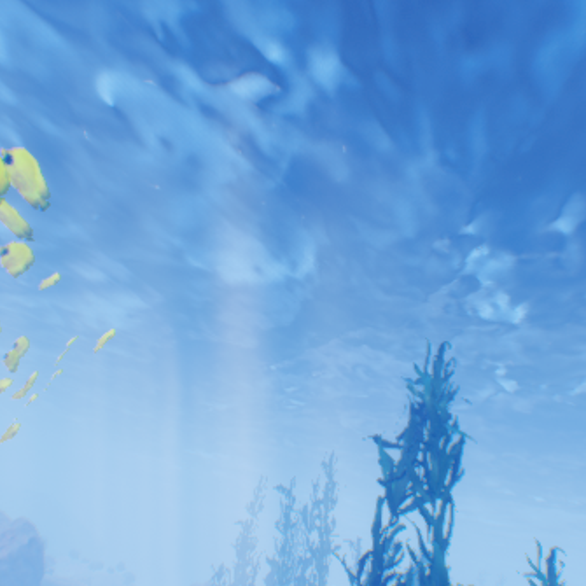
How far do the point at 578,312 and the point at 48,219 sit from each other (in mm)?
17357

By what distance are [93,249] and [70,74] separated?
8.38m

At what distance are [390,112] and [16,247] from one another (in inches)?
307

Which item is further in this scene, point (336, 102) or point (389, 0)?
point (336, 102)

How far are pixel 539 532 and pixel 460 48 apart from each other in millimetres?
50712

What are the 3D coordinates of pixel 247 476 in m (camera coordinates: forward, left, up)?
(58.11, 4.74, -19.40)

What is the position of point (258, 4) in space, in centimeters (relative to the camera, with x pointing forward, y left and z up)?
(1042, 62, 521)

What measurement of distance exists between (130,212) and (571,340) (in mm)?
14812

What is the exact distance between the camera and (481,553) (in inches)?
2792

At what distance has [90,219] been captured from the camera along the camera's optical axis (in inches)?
734

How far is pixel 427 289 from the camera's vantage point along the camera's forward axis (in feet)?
57.6

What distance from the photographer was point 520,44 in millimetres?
9866

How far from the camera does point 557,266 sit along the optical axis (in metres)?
15.0

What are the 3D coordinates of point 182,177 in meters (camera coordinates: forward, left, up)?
(15.47, 2.99, 3.11)

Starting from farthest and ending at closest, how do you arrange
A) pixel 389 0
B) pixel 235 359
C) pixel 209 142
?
1. pixel 235 359
2. pixel 209 142
3. pixel 389 0

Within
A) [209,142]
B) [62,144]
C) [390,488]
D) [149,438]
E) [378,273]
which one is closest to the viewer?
[390,488]

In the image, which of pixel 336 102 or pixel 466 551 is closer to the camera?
pixel 336 102

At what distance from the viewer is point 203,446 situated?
49.0 meters

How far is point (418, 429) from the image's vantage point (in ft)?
31.0

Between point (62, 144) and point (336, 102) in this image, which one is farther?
point (62, 144)

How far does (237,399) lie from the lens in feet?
110

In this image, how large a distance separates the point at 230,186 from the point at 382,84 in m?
5.46

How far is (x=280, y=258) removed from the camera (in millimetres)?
17958
